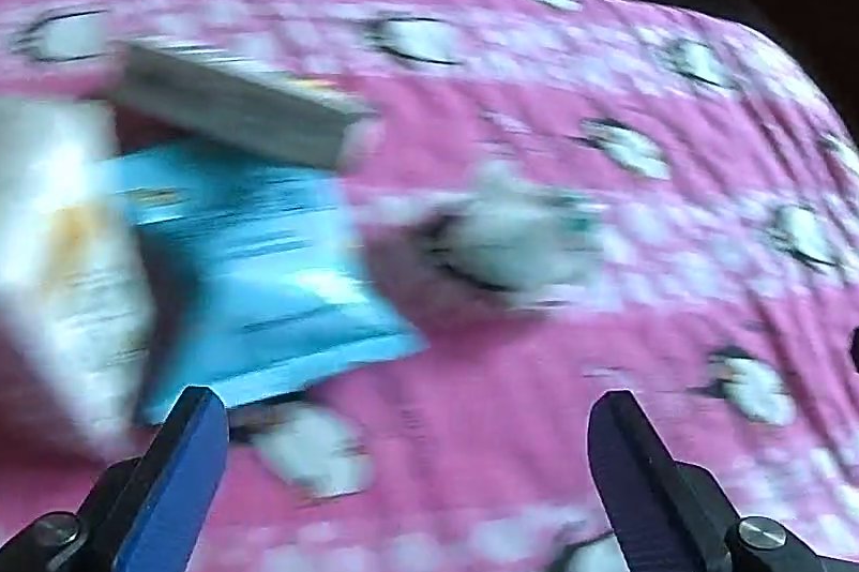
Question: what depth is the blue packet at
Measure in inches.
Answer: Approximately 7.8 inches.

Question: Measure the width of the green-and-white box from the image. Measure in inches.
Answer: Approximately 1.3 inches.

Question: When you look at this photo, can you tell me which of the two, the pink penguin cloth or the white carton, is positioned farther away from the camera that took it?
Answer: The pink penguin cloth.

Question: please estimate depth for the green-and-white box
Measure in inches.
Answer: Approximately 9.4 inches.

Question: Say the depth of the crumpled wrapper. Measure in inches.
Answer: Approximately 9.8 inches.

